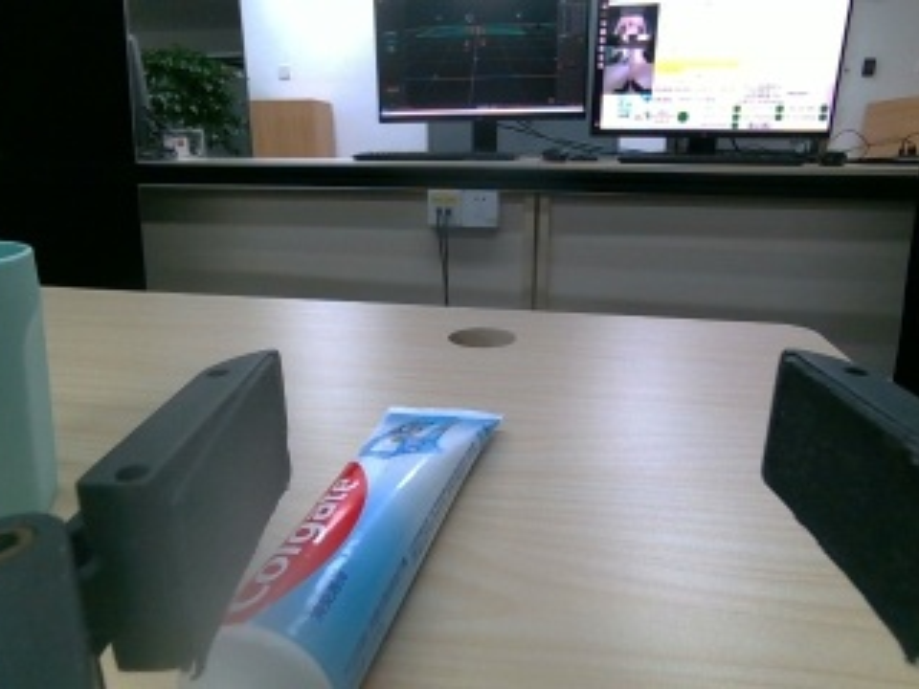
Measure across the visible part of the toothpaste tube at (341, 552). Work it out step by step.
Physical span ≈ 3.6 cm
Endpoints: (299, 526), (407, 592)
Span in the image = √((407 − 299)² + (592 − 526)²) = 127 px
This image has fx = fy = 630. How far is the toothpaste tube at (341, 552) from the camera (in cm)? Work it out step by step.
Distance = focal length × physical span / span in the image = 630 × 3.6 / 127 = 17.9 cm
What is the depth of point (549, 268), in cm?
153.4
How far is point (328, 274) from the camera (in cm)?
161.6
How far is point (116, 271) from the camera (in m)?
1.467
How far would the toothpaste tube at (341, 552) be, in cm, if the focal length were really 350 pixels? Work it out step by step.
Distance = focal length × physical span / span in the image = 350 × 3.6 / 127 = 9.9 cm
